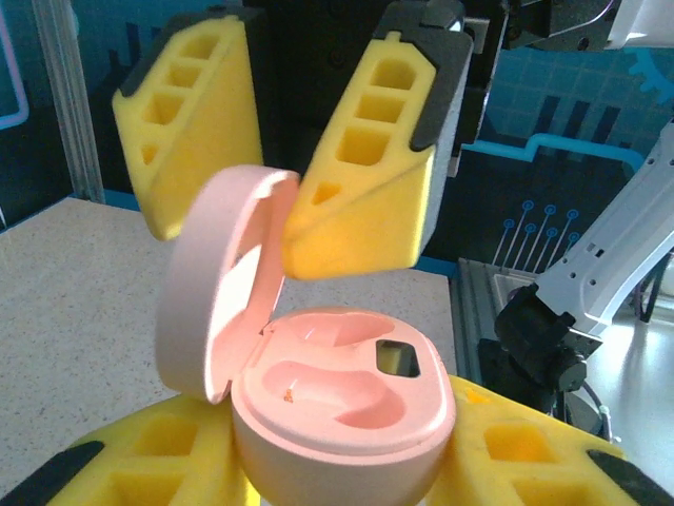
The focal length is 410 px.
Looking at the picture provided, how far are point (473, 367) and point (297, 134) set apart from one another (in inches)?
17.70

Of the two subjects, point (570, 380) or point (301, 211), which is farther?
point (570, 380)

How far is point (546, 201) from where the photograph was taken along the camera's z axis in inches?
26.20

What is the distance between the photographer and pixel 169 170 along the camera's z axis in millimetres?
96

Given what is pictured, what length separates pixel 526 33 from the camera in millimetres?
191

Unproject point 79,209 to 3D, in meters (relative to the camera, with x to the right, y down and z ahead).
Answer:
(-0.457, -0.076, 0.721)

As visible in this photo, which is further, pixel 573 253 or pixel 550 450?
pixel 573 253

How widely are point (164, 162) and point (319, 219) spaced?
1.62 inches

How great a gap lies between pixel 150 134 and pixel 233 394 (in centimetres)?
6.6

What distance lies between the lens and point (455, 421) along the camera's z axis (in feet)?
0.223

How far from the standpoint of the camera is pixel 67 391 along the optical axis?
41.7cm

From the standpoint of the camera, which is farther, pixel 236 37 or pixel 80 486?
pixel 236 37

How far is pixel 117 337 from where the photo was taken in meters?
0.486

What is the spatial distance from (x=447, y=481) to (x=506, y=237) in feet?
2.301

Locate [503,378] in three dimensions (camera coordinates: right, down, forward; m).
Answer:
(0.182, 0.138, 0.444)

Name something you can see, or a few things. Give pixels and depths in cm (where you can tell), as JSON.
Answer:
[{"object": "lid", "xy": [226, 285]}, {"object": "pink case", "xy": [349, 411], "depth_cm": 6.8}]

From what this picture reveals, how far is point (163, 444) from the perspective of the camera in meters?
0.068

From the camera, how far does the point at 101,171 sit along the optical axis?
31.13 inches
